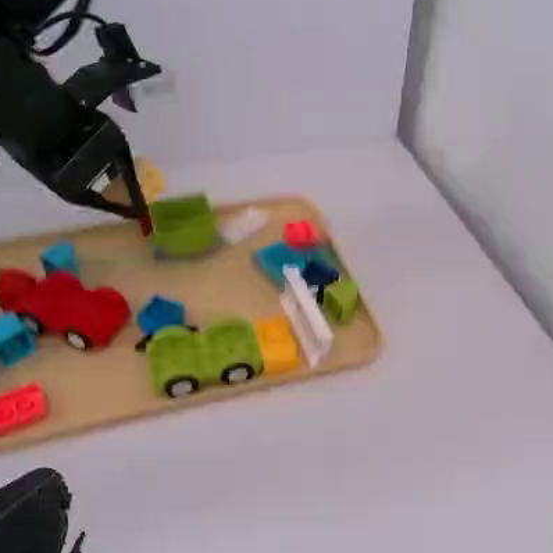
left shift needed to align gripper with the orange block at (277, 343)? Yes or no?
Yes.
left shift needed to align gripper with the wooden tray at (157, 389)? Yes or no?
Yes.
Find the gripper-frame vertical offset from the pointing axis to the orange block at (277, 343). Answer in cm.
Down 18.1 cm.
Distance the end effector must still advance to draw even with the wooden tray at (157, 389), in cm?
About 30.5 cm.
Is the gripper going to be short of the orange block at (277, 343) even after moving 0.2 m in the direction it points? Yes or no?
Yes.
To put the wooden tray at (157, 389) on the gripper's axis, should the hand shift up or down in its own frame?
Down.
